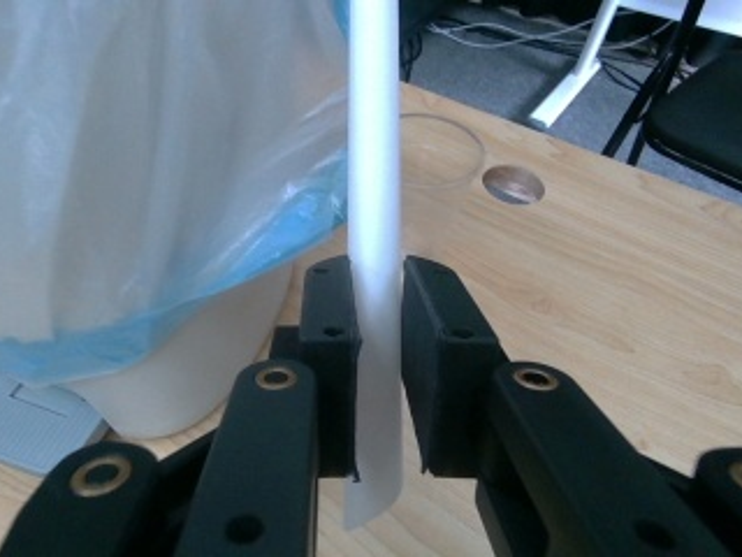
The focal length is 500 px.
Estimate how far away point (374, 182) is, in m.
0.098
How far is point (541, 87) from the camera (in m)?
1.670
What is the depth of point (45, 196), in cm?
11.7
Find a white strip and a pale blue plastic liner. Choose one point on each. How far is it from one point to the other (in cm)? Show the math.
White strip: pixel (374, 210), depth ≈ 9.8 cm
Pale blue plastic liner: pixel (54, 175), depth ≈ 11.4 cm
Offset across the image ≈ 7.2 cm
Depth offset = 11.4 - 9.8 = 1.6 cm
Straight-line distance = √(offset across the image² + depth offset²) = √(7.2² + 1.6²) = 7.4 cm
